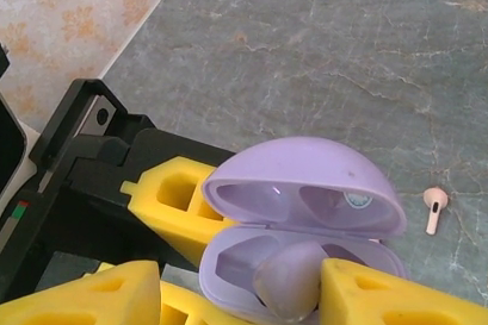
Query: Cutting the print down the middle and keeping only the right piece, would you still have most of the tiny pinkish-white earbud near 437,199?
a: no
b: yes
Result: b
Query: Should the gripper head right in the camera's view if it wants to get sideways closer to the tiny pinkish-white earbud near 437,199?
a: yes
b: no
Result: a
